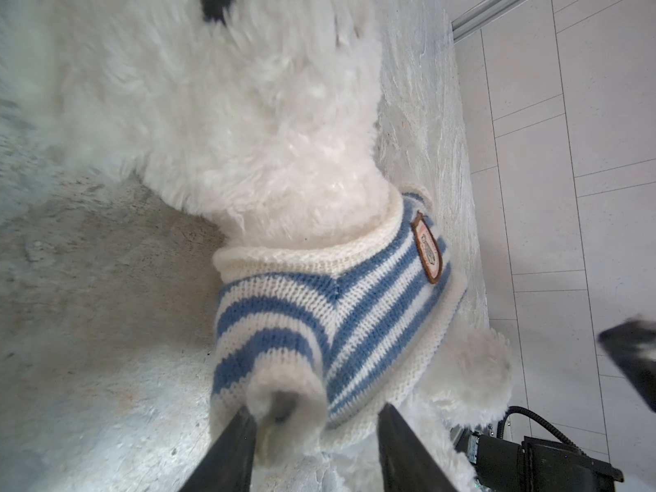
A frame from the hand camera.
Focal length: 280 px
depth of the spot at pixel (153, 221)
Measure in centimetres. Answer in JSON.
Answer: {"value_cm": 13.2}
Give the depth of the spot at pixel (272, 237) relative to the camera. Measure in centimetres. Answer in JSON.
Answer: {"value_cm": 10.9}
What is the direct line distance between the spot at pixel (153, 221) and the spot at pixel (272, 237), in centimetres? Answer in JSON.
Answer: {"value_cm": 6.7}
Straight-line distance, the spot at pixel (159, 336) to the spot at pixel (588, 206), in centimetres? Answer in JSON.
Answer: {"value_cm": 75.3}
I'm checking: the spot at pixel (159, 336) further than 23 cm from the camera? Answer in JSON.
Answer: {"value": false}
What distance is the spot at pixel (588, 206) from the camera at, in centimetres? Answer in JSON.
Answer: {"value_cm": 57.2}
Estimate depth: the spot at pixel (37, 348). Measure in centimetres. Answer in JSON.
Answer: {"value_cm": 9.5}
